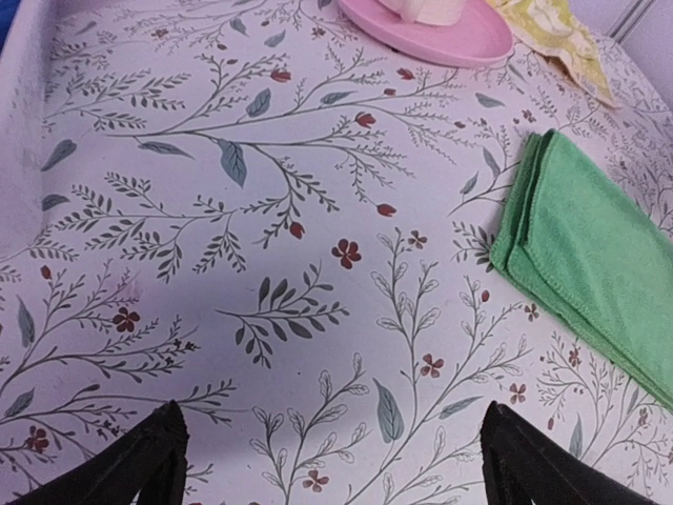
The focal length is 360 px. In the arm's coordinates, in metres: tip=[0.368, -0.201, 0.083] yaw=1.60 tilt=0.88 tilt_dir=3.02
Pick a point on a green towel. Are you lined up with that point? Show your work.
Green towel: at (575, 246)
Where the gripper would land if lowered vertically: (306, 416)
Error right in the picture ≈ 0.189 m
Error up in the picture ≈ 0.099 m
Picture right, in the arm's axes = (cos(yaw), sin(yaw)) = (cos(1.60), sin(1.60)) = (-0.029, 1.000)
Picture up, in the arm's axes = (-sin(yaw), cos(yaw)) = (-1.000, -0.029)
Move = error right · picture right + error up · picture up = 0.189 · (-0.029, 1.000) + 0.099 · (-1.000, -0.029) = (-0.104, 0.186) m
Target = tip + move = (0.368, -0.201) + (-0.104, 0.186) = (0.264, -0.015) m
Length of the move = √((-0.104)² + 0.186²) = 0.213 m
Lined up (within 0.02 m)? 0.213 ≥ 0.02, so no
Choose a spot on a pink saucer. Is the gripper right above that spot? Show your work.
Pink saucer: at (480, 41)
Where the gripper would land if lowered vertically: (306, 416)
Error right in the picture ≈ 0.170 m
Error up in the picture ≈ 0.339 m
Picture right, in the arm's axes = (cos(yaw), sin(yaw)) = (cos(1.60), sin(1.60)) = (-0.029, 1.000)
Picture up, in the arm's axes = (-sin(yaw), cos(yaw)) = (-1.000, -0.029)
Move = error right · picture right + error up · picture up = 0.170 · (-0.029, 1.000) + 0.339 · (-1.000, -0.029) = (-0.344, 0.160) m
Target = tip + move = (0.368, -0.201) + (-0.344, 0.160) = (0.024, -0.041) m
Length of the move = √((-0.344)² + 0.160²) = 0.379 m
Lined up (within 0.02 m)? 0.379 ≥ 0.02, so no
